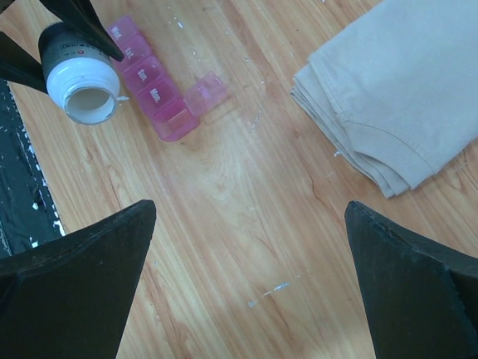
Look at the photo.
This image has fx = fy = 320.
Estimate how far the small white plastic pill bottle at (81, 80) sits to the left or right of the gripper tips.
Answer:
Close to 12.1 cm to the left.
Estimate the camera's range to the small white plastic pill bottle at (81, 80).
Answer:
It's roughly 22.4 cm from the lens.
